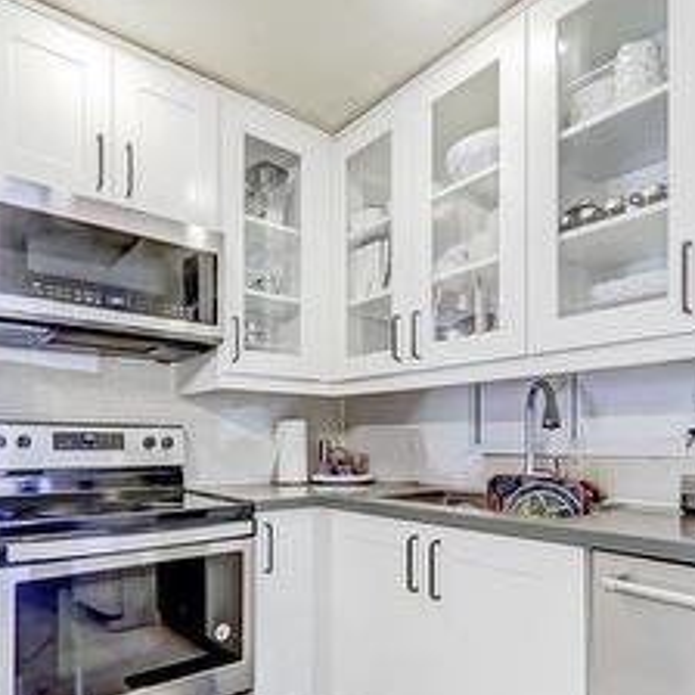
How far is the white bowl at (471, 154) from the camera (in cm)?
192.5
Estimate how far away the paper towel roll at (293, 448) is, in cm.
249.0
